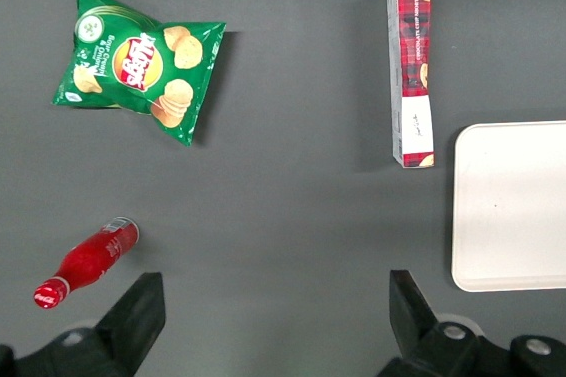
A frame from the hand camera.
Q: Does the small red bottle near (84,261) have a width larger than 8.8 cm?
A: No.
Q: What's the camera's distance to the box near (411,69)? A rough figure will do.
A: 48 cm from the camera.
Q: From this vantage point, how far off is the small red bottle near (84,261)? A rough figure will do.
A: It's 46 cm away.
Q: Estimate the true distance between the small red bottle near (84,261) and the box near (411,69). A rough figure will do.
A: 46 cm or so.
